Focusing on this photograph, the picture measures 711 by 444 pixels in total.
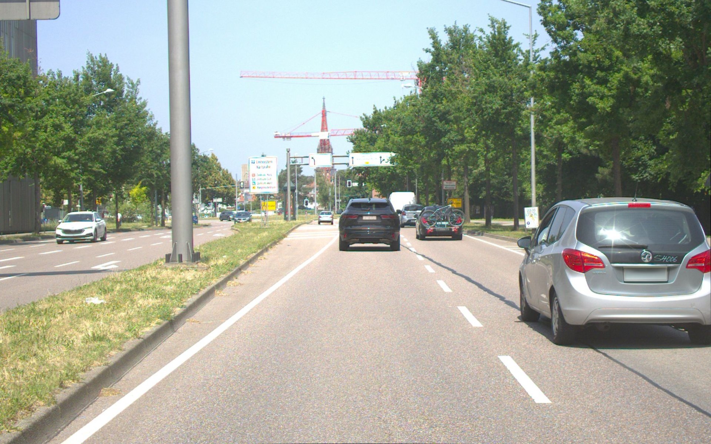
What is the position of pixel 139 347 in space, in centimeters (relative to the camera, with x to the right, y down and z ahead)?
(-201, 121, 1190)

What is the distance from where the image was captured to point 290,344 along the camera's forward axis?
44.6 ft

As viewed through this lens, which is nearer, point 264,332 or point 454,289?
point 264,332

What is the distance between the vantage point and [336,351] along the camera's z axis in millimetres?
13126

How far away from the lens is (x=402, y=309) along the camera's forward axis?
18172 mm

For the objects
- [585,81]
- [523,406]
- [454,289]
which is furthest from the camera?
[585,81]

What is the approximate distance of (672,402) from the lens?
32.1ft

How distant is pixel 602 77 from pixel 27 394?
30442 millimetres

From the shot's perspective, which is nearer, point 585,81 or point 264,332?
point 264,332

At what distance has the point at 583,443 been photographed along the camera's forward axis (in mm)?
8212

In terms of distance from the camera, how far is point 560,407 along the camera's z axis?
9629mm

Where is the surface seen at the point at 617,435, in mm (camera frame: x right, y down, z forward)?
(1767, 1447, 8471)

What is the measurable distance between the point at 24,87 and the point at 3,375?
49.8m

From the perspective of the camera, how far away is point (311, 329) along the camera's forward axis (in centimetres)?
1533

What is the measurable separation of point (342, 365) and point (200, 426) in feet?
10.9

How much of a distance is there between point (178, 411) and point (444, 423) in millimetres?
1969

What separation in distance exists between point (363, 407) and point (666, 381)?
10.2ft

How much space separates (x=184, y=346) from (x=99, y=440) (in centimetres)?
522

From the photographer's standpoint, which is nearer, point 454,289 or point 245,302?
point 245,302

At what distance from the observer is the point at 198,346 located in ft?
43.9

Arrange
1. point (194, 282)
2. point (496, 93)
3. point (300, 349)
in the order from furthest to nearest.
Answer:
point (496, 93) → point (194, 282) → point (300, 349)

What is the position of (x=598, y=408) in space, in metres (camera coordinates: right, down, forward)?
(1.84, 1.43, 9.54)

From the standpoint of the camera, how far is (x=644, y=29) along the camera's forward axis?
2608cm
